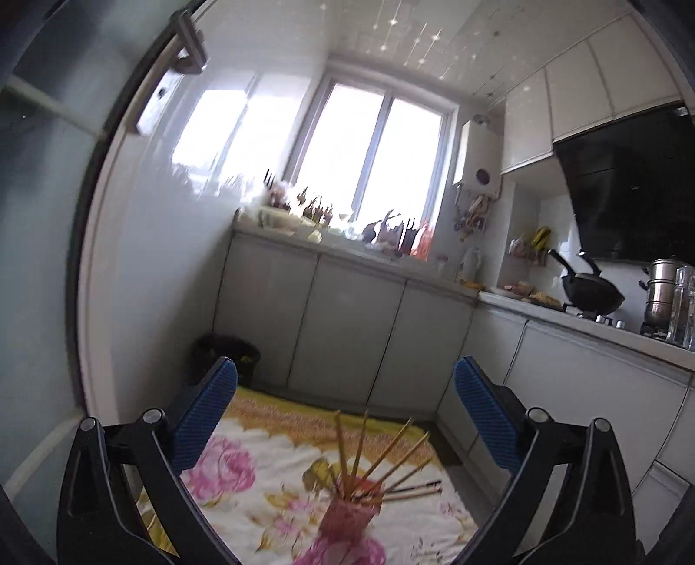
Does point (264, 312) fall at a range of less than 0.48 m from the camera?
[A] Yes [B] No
[B]
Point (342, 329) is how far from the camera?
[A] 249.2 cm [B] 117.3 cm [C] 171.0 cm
[B]
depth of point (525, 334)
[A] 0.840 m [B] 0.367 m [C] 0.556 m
[A]
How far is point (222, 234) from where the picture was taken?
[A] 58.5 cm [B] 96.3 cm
[B]
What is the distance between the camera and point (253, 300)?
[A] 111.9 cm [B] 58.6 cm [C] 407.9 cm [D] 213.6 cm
[A]
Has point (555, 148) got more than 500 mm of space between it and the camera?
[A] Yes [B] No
[A]
